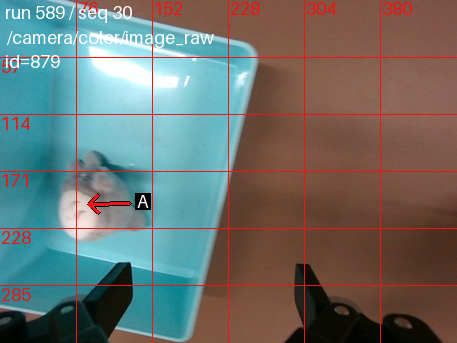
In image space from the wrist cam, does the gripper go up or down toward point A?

up

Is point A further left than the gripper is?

yes

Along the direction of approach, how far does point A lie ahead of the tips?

around 13.2 cm

